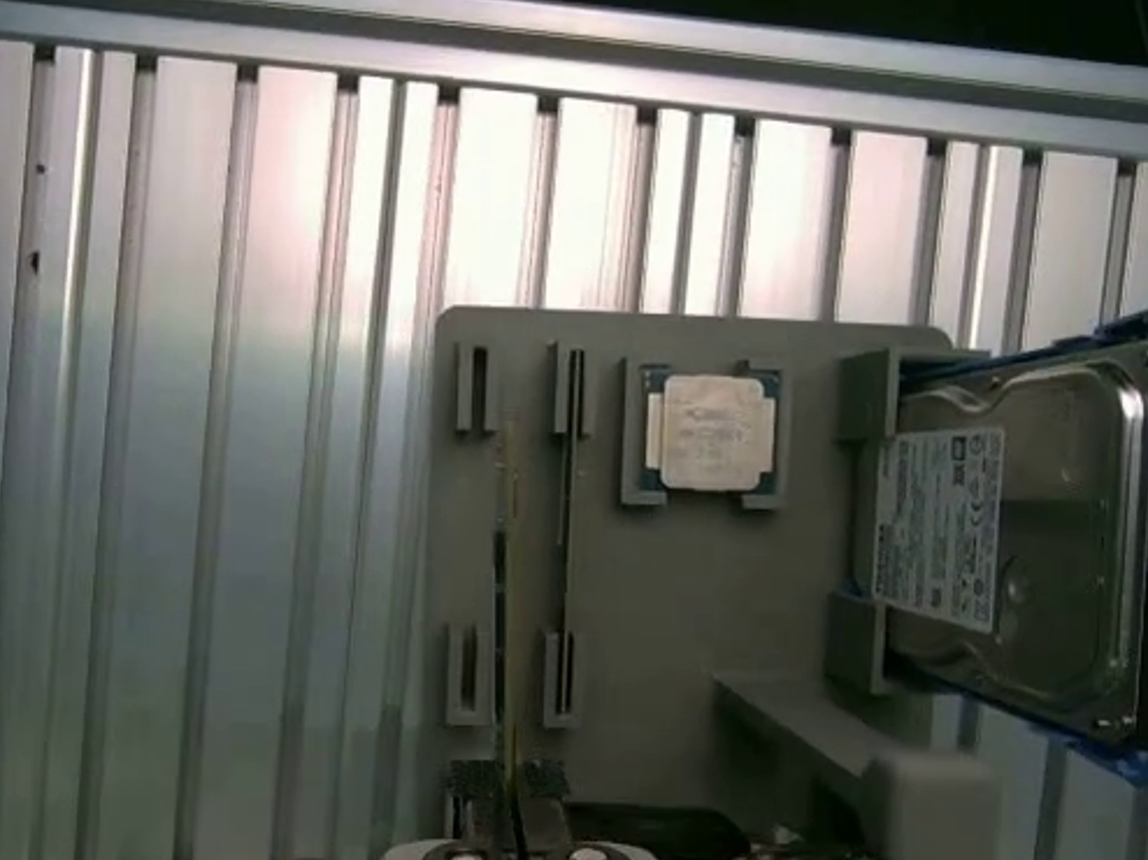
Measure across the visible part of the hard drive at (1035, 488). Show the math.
Real size ≈ 10.4 cm
Opposite edges: (1035, 354), (1035, 719)
Size in the image = 719 − 354 = 365 px
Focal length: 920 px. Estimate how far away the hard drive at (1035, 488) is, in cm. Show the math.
Depth = focal length × real size ÷ size in the image = 920 × 10.4 ÷ 365 = 26.2 cm
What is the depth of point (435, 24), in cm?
36.3
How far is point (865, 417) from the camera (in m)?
0.344
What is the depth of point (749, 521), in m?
0.364
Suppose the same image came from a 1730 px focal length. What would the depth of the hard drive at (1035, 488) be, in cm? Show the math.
Depth = focal length × real size ÷ size in the image = 1730 × 10.4 ÷ 365 = 49.3 cm
